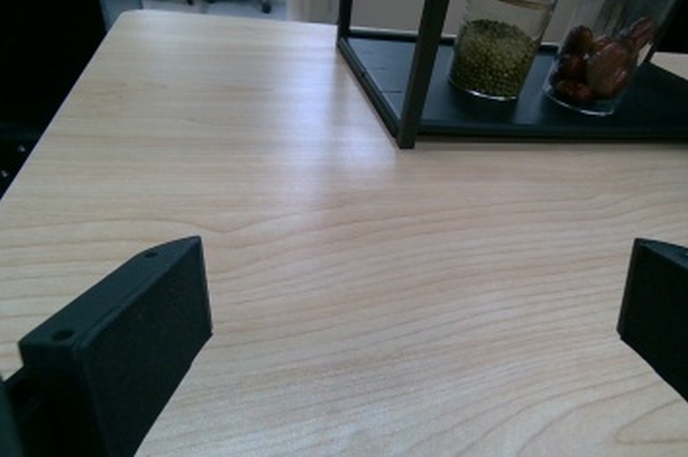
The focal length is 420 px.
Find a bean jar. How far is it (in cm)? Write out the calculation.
Location: (617, 22)
Opposite edges: (570, 23), (644, 61)
Span in the image = sqrt((644 - 570)^2 + (61 - 23)^2) = 83 px
Actual span ≈ 6.5 cm
Distance = focal length * actual span / span in the image = 420 * 6.5 / 83 = 32.9 cm
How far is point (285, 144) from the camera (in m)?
0.253
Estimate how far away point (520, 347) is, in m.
0.161
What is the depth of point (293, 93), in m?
0.313
